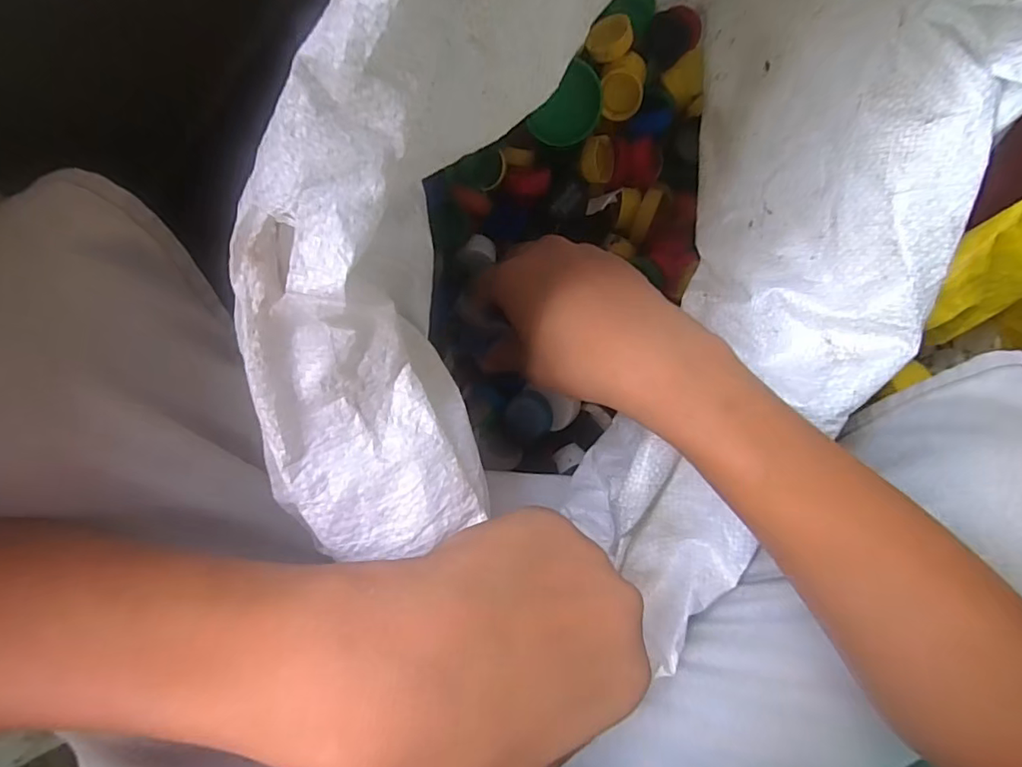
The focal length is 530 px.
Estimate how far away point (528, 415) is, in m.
0.344
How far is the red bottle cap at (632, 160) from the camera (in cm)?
37.7
